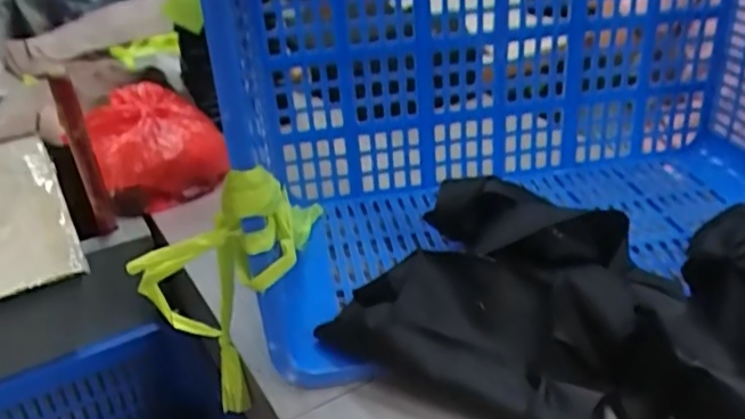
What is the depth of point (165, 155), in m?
0.92
